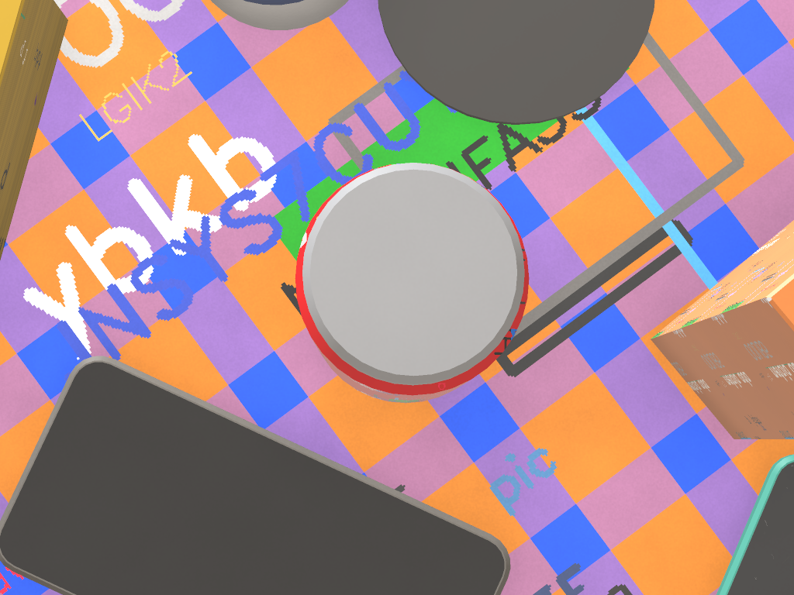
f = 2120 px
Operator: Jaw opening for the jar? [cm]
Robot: 6.1 centimetres
